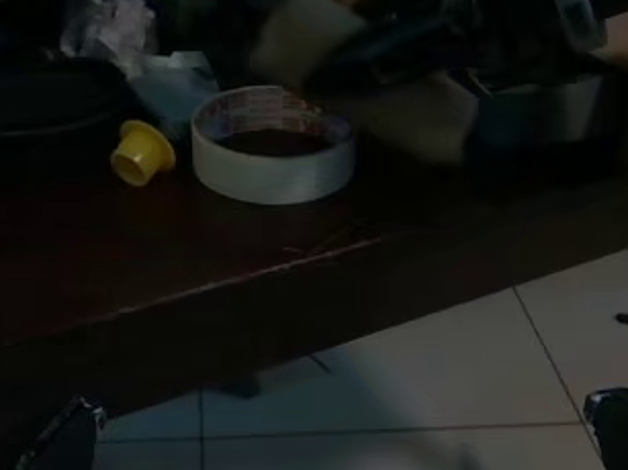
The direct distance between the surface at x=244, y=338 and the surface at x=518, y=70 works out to 17.2 cm.
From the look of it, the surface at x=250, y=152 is 45.2 cm from the camera.
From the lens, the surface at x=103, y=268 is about 37.4 cm away.
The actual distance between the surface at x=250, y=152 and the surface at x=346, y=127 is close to 5.3 cm.
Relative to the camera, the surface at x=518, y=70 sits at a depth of 36.1 cm.
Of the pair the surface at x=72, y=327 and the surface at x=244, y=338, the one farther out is the surface at x=244, y=338.
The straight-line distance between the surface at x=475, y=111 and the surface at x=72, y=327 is 22.2 cm.
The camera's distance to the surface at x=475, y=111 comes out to 42.2 cm.
